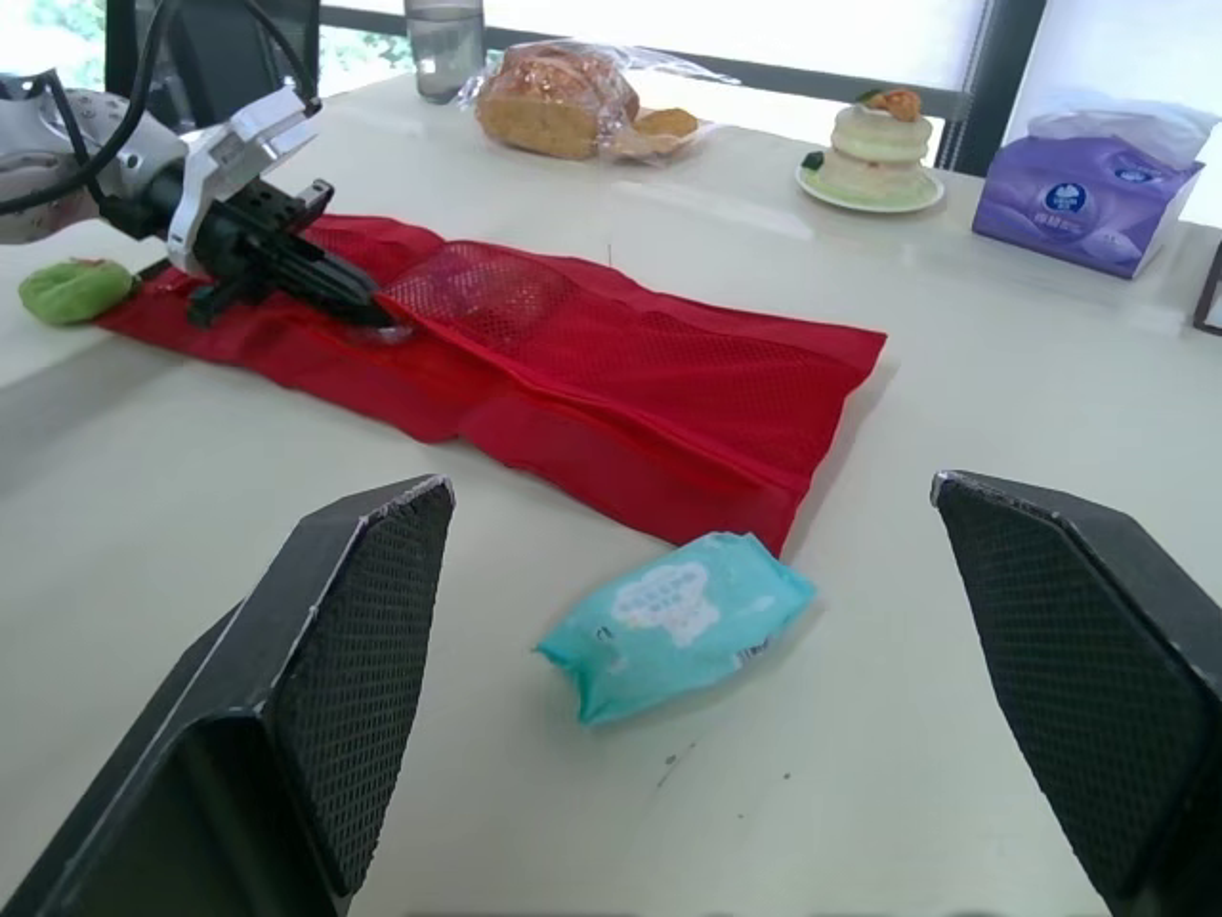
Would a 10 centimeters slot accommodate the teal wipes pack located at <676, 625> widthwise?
yes
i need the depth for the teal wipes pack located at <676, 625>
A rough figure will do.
Looks like 27 centimeters.
